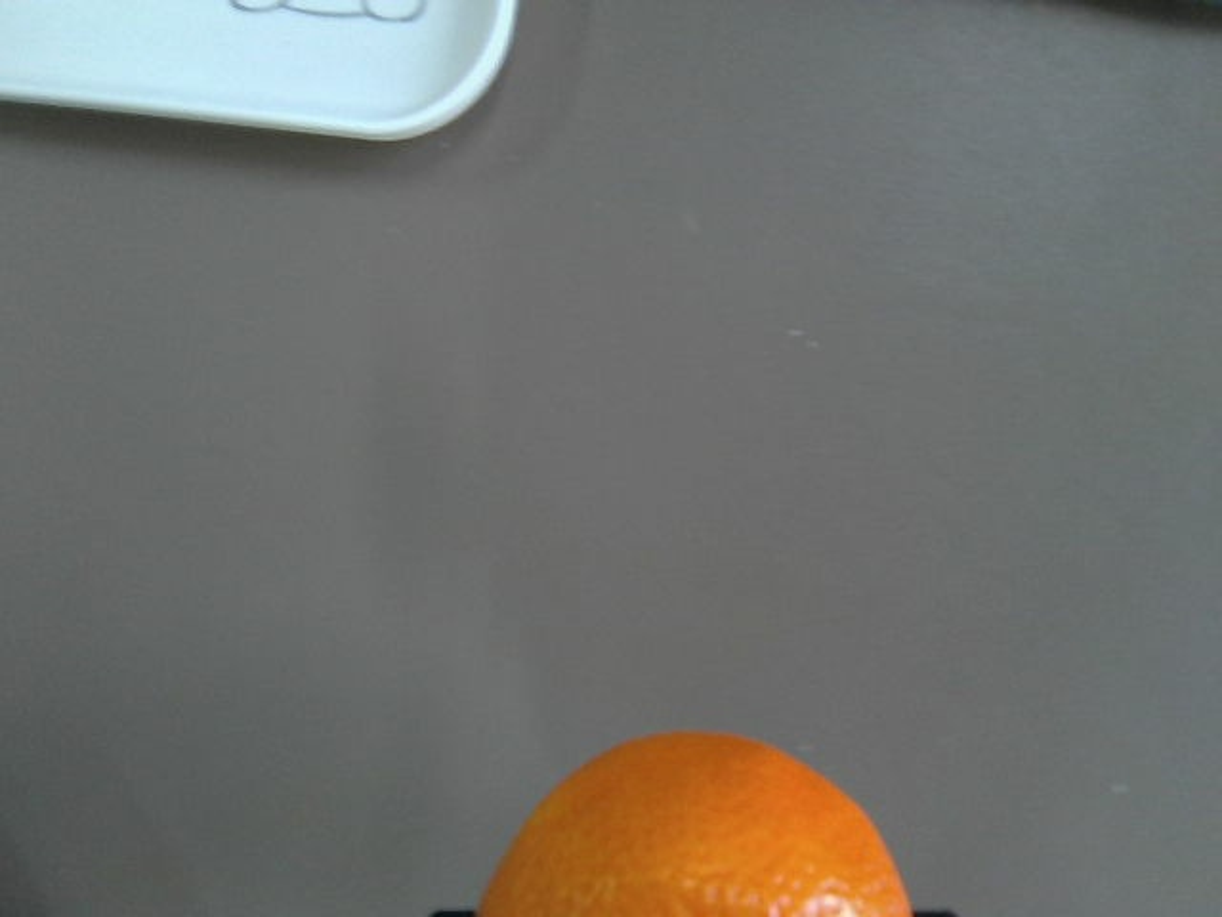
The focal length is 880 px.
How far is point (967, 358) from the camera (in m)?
0.20
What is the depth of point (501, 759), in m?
0.22
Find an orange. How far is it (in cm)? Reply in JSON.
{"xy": [680, 822], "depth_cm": 11.8}
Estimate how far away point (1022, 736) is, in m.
0.20
